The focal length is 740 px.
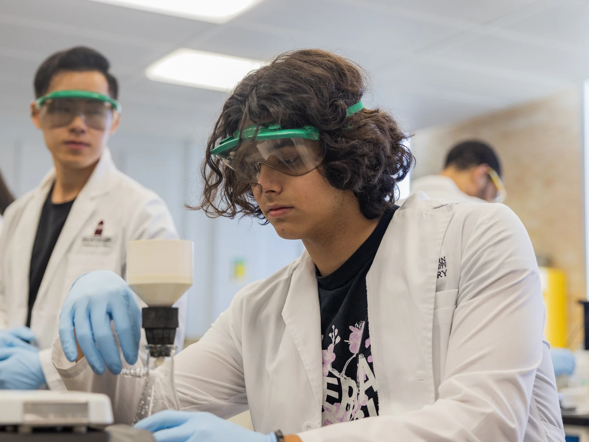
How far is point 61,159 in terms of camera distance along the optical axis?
95.9 inches

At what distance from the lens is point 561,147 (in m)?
5.75

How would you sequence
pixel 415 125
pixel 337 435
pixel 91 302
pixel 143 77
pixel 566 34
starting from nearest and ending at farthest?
1. pixel 337 435
2. pixel 91 302
3. pixel 566 34
4. pixel 143 77
5. pixel 415 125

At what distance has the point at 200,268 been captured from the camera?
296 inches

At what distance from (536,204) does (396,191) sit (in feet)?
15.3

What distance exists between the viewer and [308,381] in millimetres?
1344

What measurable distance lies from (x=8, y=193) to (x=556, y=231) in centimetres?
410

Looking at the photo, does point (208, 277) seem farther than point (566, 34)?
Yes

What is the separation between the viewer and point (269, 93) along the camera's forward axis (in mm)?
1330

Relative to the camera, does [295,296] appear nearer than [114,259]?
Yes

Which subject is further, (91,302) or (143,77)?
(143,77)

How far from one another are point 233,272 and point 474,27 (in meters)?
3.98

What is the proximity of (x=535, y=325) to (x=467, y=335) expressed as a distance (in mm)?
107

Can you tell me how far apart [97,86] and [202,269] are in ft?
17.0

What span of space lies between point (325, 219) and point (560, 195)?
15.7 feet

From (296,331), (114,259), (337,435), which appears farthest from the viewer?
(114,259)

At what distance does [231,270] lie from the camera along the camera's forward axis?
7.55m

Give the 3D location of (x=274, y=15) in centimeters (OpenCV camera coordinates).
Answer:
(-12, -119, 425)

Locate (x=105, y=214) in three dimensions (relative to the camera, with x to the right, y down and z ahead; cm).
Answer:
(-62, -2, 239)

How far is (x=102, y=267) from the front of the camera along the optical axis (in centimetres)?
230

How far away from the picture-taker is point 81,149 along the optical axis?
7.91ft

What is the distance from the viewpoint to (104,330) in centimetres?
117

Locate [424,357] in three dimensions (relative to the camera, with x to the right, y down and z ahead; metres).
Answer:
(0.22, 0.23, 1.24)
